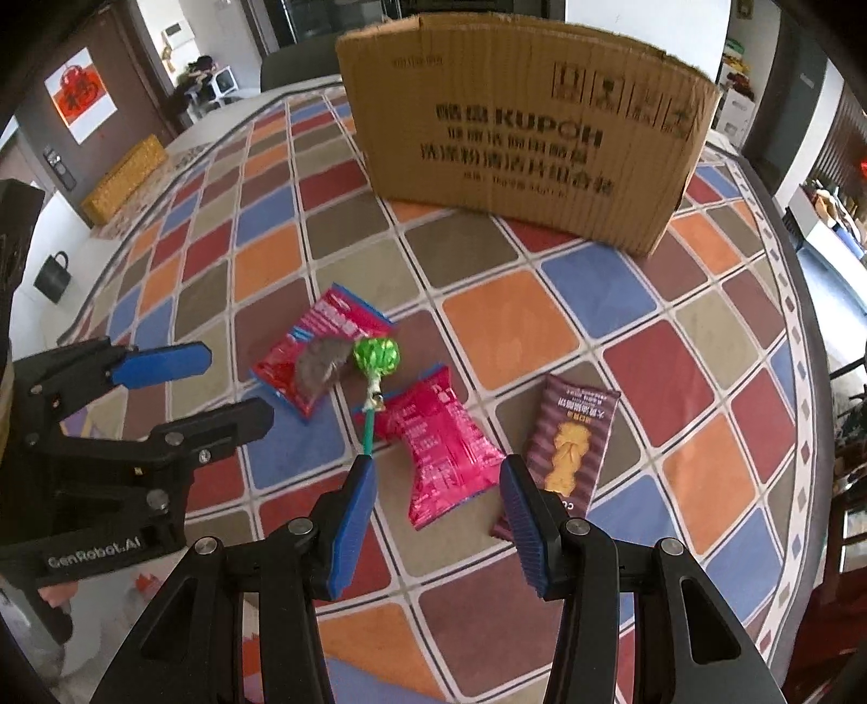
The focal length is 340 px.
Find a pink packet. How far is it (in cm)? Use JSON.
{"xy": [455, 463], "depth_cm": 14.4}
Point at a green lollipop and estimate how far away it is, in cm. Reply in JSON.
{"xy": [377, 355], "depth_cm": 17.4}
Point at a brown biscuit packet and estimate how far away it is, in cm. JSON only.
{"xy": [567, 445], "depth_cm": 15.6}
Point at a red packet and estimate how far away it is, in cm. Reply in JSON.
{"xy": [302, 367], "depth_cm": 18.4}
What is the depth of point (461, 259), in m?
0.222
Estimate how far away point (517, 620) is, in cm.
12.9
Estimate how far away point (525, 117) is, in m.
0.145
